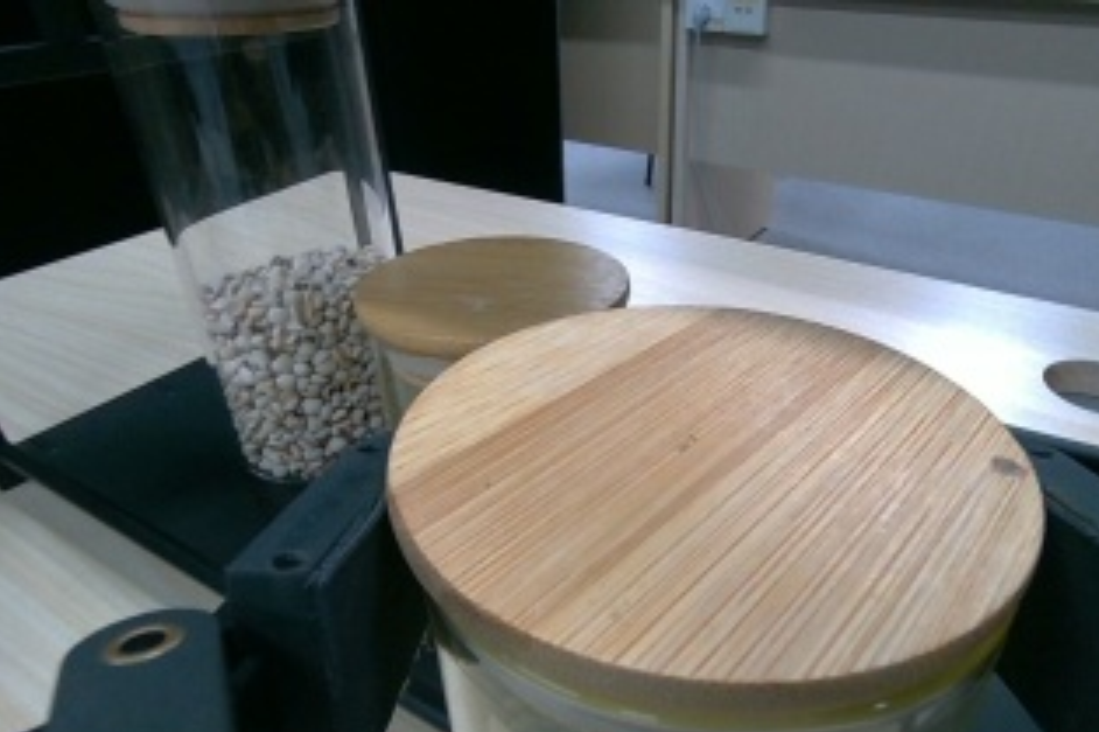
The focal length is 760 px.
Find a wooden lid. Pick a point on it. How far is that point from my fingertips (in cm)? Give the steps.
Where the fingertips would meet: pixel (686, 465), depth ~ 11.2 cm
Wooden lid: pixel (715, 506), depth ~ 7.5 cm
Ahead = object depth - fingertip depth = 7.5 - 11.2 = -3.7 cm
Right of the fingertips ~ 0.0 cm
Down from the fingertips ~ 0.2 cm
Distance = sqrt(ahead**2 + right**2 + down**2) = sqrt((-3.7)**2 + 0.0**2 + 0.2**2) = 3.7 cm
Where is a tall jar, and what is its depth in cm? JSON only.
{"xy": [236, 71], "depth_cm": 21.0}
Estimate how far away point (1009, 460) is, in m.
0.082
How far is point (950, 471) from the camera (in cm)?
8.0
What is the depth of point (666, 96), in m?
1.850
